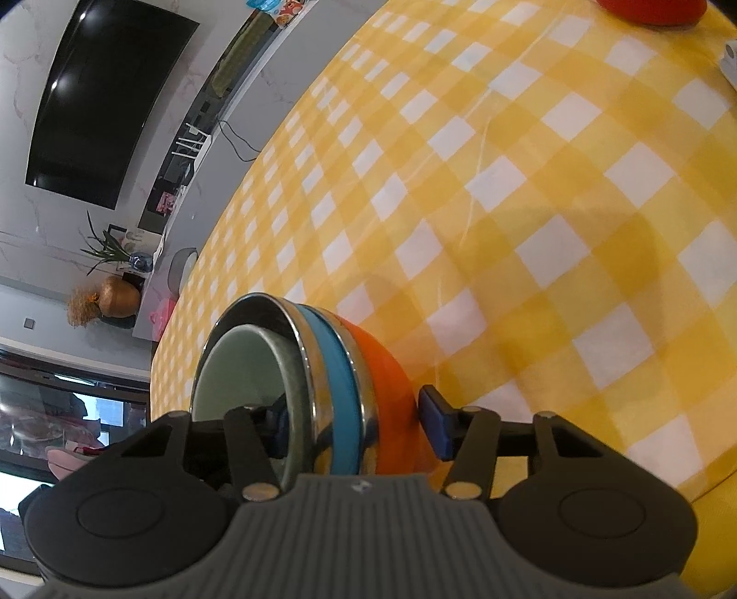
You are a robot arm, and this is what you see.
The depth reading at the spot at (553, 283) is 144 mm.
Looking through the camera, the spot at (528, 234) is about 158 mm away.
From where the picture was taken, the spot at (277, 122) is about 1427 mm away.
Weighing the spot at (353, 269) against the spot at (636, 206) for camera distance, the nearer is the spot at (636, 206).
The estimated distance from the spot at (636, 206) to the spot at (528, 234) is 60 mm.
